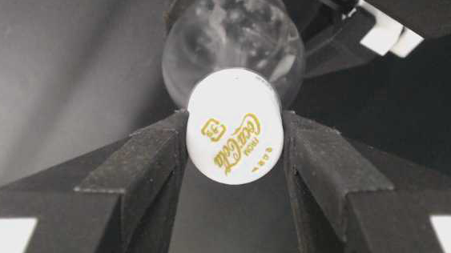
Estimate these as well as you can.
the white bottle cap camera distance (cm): 15.0
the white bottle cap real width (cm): 2.8
